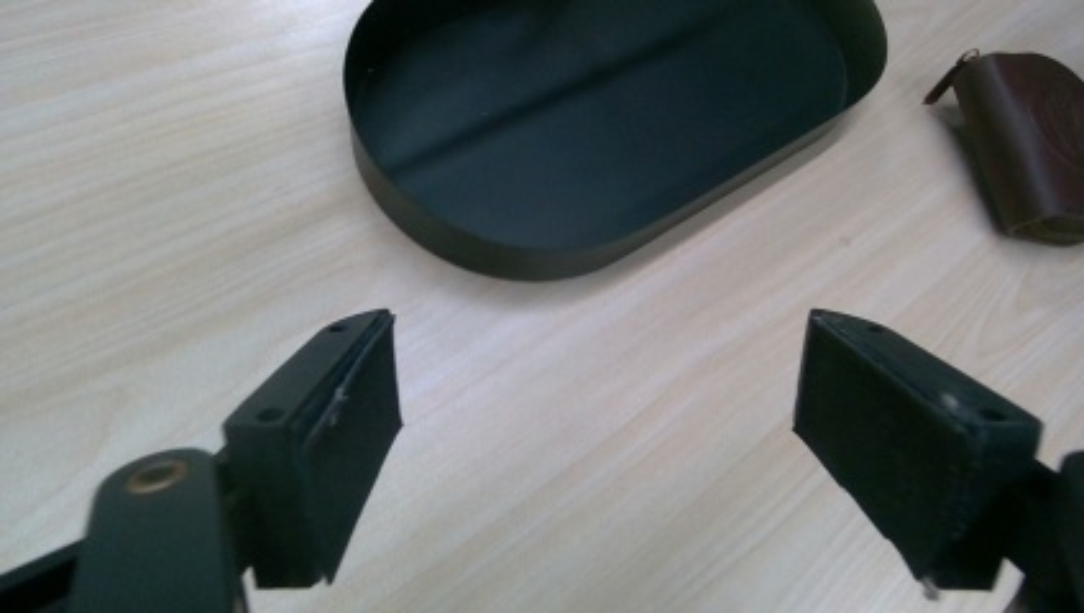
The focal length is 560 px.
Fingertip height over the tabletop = 10.2 cm
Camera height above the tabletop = 20.5 cm
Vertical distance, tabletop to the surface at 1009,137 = 3.0 cm
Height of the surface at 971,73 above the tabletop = 2.9 cm
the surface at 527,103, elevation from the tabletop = 0.0 cm
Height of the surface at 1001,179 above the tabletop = 1.9 cm
